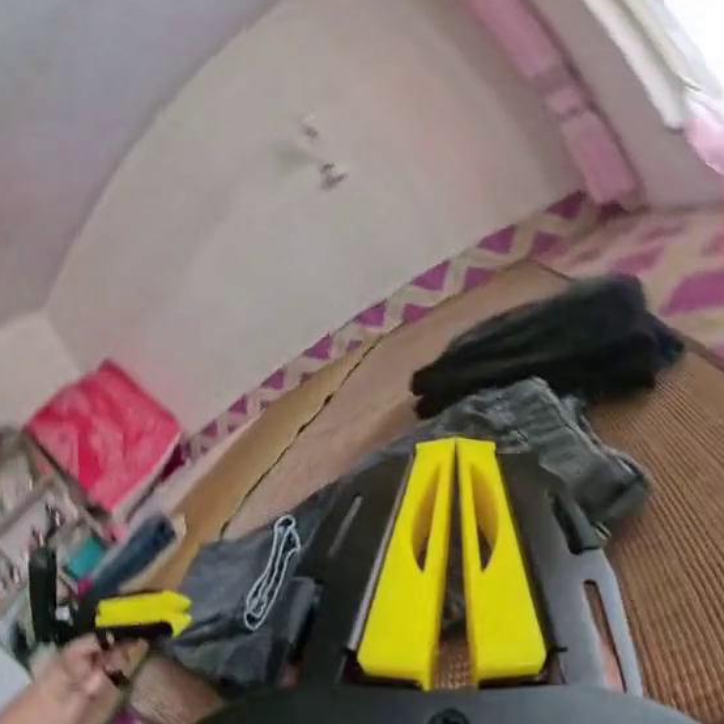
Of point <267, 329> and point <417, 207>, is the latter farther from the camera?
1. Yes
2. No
2.
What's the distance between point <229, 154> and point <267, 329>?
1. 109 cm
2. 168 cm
1.
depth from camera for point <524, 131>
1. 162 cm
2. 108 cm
1.
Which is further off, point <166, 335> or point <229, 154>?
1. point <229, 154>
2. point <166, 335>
2.
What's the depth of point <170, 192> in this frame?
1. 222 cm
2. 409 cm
1.
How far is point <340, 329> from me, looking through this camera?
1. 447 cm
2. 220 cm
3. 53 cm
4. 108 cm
2.
